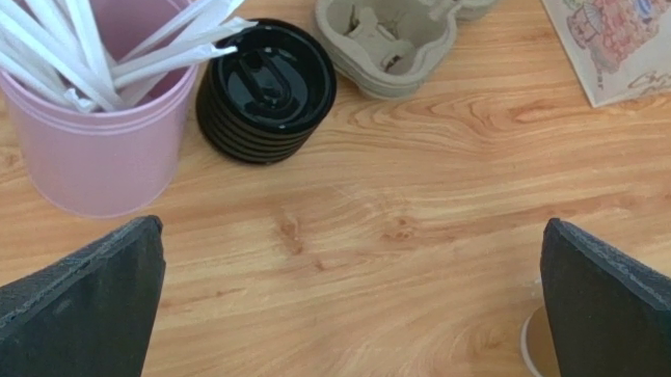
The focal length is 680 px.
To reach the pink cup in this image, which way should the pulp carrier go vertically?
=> Down.
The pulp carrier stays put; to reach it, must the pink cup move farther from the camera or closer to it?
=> Farther.
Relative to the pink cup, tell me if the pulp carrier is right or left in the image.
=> Right.
